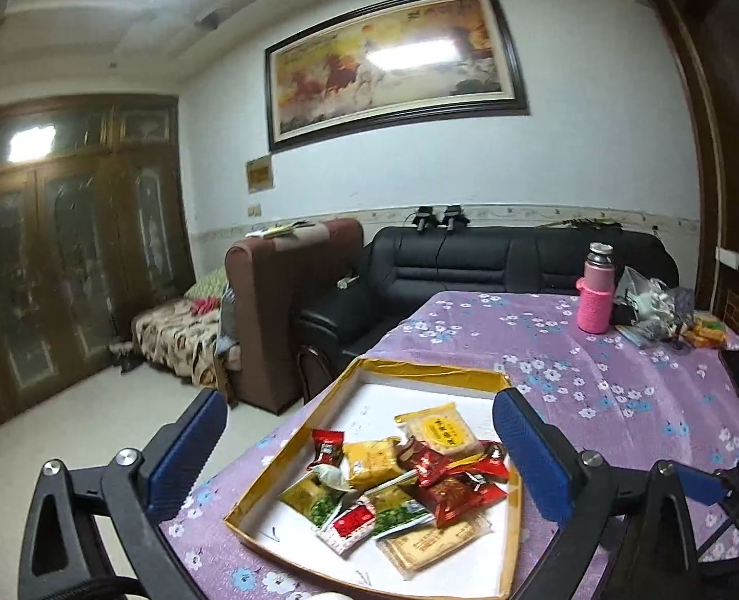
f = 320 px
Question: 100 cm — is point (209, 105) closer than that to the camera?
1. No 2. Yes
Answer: 1

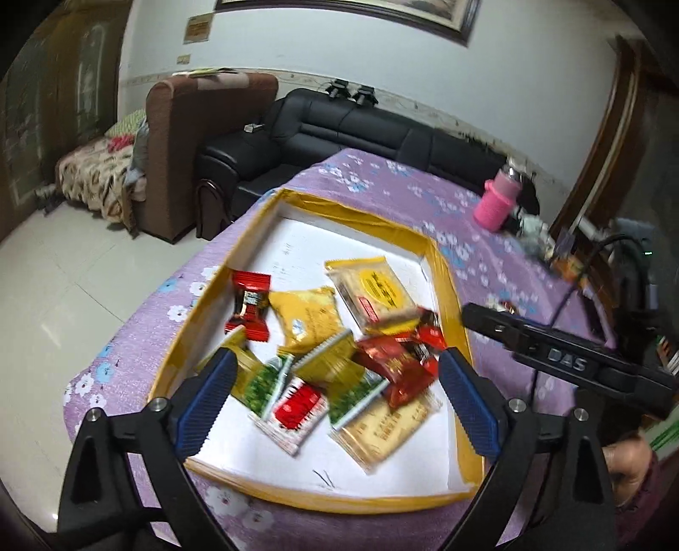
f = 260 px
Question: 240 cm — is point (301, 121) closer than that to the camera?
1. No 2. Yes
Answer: 2

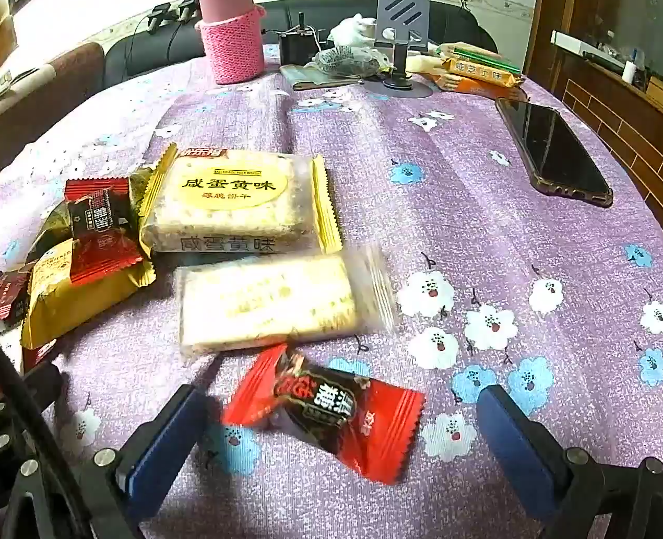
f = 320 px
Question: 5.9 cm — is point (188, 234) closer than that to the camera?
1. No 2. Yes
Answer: 1

